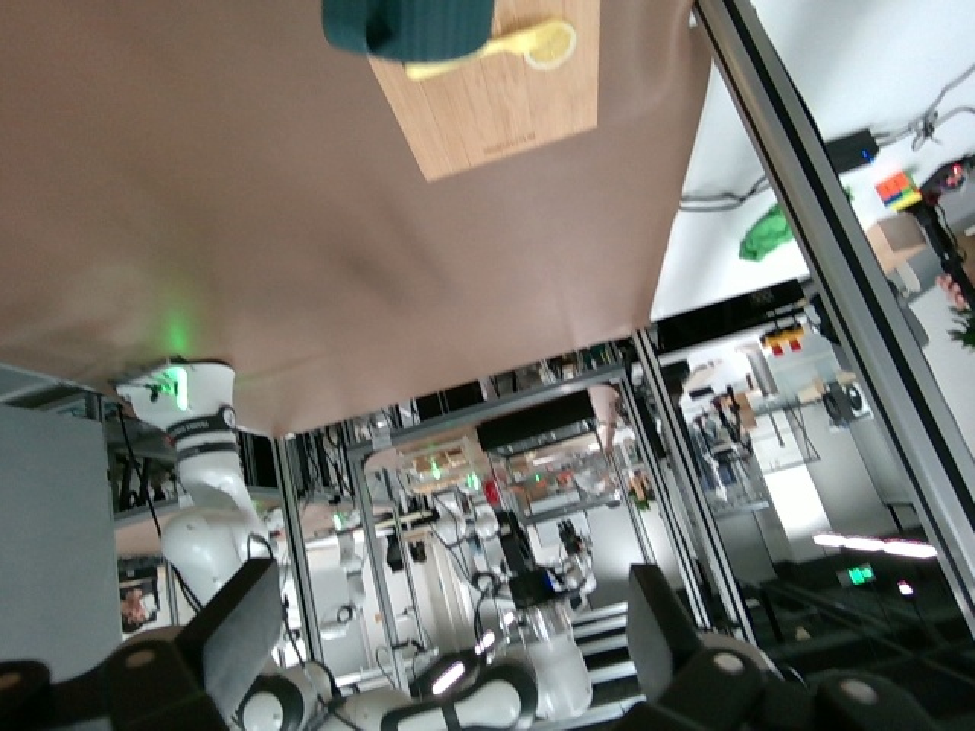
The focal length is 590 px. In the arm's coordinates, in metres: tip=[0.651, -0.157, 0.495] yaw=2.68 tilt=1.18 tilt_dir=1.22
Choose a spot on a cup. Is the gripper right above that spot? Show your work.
Cup: at (409, 29)
Going straight down, the gripper lands at: (312, 23)
Gap right in the picture ≈ 0.038 m
Gap up in the picture ≈ -0.013 m
Picture right, in the arm's axes = (cos(yaw), sin(yaw)) = (cos(2.68), sin(2.68)) = (-0.895, 0.445)
Picture up, in the arm's axes = (-sin(yaw), cos(yaw)) = (-0.445, -0.895)
Move = gap right × picture right + gap up × picture up = 0.038 × (-0.895, 0.445) + (-0.013) × (-0.445, -0.895) = (-0.028, 0.029) m
Goal = tip + move = (0.651, -0.157) + (-0.028, 0.029) = (0.623, -0.128) m
Distance to move = √((-0.028)² + 0.029²) = 0.040 m
Lined up (within 0.02 m)? 0.040 ≥ 0.02, so no
